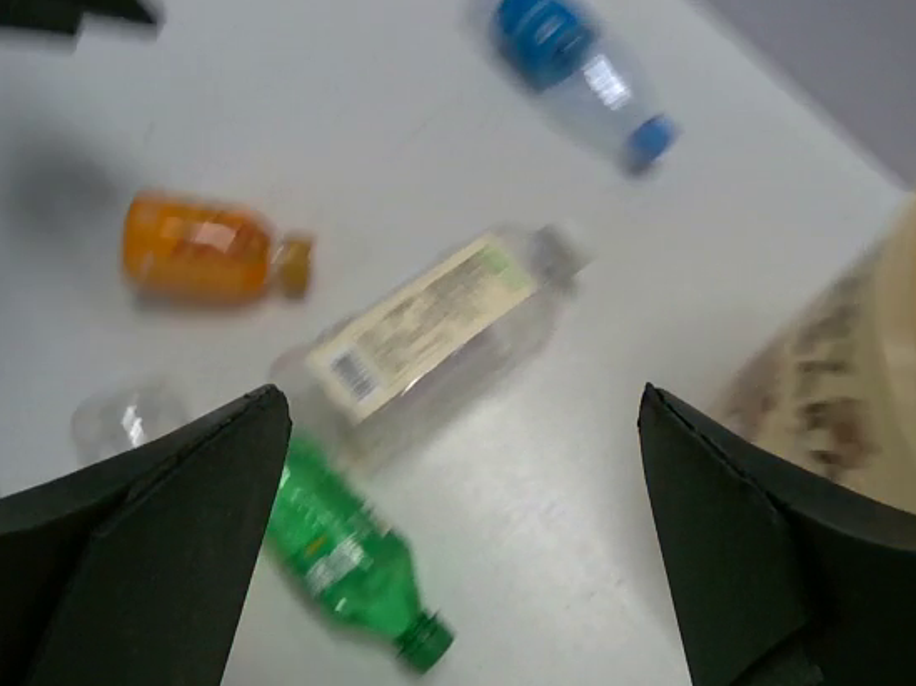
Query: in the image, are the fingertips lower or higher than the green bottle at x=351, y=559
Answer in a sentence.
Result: In the image, the fingertips appear higher than the green bottle at x=351, y=559.
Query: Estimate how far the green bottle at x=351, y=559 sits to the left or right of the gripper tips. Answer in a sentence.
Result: It's 7.4 cm to the left.
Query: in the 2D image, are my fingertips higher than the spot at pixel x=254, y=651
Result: Yes.
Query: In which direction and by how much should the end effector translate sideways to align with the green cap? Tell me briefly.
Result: Close to 3.0 cm to the left.
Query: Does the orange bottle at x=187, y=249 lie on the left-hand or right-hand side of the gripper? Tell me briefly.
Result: Looks like left.
